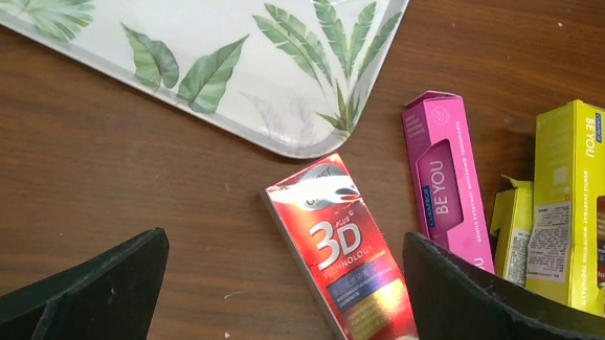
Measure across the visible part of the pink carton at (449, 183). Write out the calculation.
Actual size ≈ 4.5 cm
Edge pixels: (415, 190), (476, 179)
Apparent size = √((476 − 415)² + (190 − 179)²) = 62 px
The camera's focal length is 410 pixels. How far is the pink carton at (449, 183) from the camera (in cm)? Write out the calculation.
Distance from the camera = focal length × actual size ÷ apparent size = 410 × 4.5 ÷ 62 = 29.8 cm
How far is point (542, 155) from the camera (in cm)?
30.4
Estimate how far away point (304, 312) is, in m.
0.295
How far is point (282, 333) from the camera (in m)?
0.290
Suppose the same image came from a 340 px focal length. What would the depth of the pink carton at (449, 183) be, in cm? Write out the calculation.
Distance from the camera = focal length × actual size ÷ apparent size = 340 × 4.5 ÷ 62 = 24.7 cm
